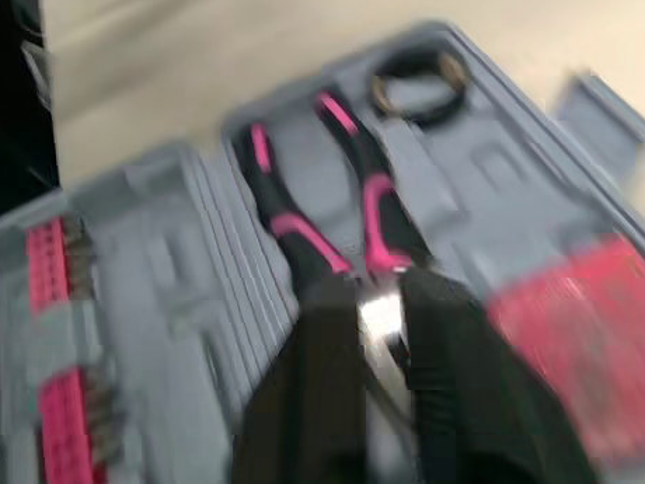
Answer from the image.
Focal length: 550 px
The spot at pixel (182, 83) sits deeper in the scene than the spot at pixel (439, 157), by 8 centimeters.
The spot at pixel (372, 49) sits 26 centimeters from the camera.
Relative to the camera, the spot at pixel (477, 334) sits at a depth of 7 centimeters.
Between the spot at pixel (118, 30) and the spot at pixel (631, 140), the one that comes first in depth is the spot at pixel (631, 140).
In the real scene, the spot at pixel (182, 83) and the spot at pixel (118, 30) are separated by 9 centimeters, point to point.
The depth of the spot at pixel (544, 185) is 20 centimeters.
